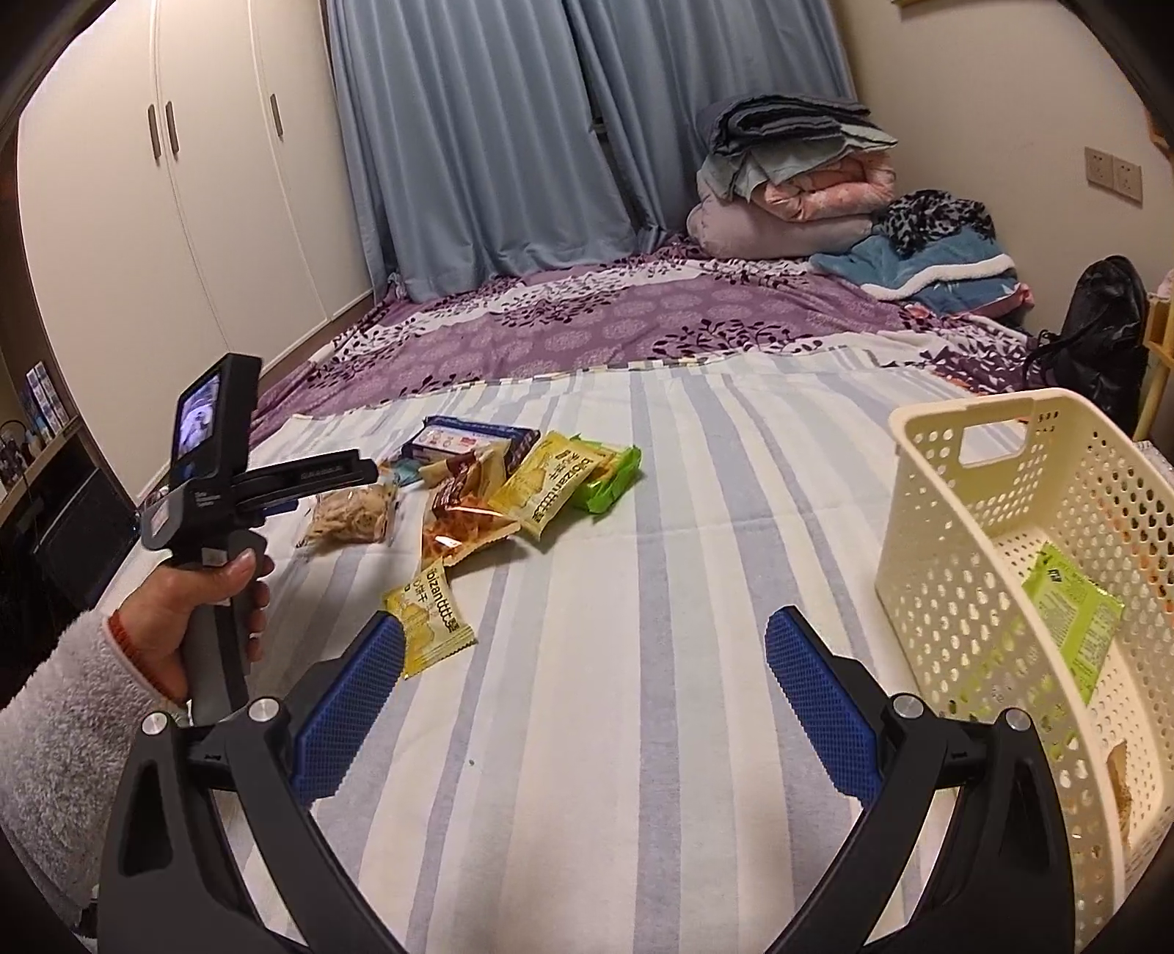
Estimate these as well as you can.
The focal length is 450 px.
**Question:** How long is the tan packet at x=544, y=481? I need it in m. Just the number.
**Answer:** 0.073

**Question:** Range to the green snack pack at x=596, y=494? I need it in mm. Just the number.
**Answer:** 315

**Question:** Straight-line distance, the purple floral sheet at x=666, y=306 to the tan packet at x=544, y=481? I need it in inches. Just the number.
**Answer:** 30.5

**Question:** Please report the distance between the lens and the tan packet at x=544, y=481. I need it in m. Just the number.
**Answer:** 0.313

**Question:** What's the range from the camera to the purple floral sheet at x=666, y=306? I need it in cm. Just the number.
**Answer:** 94.7

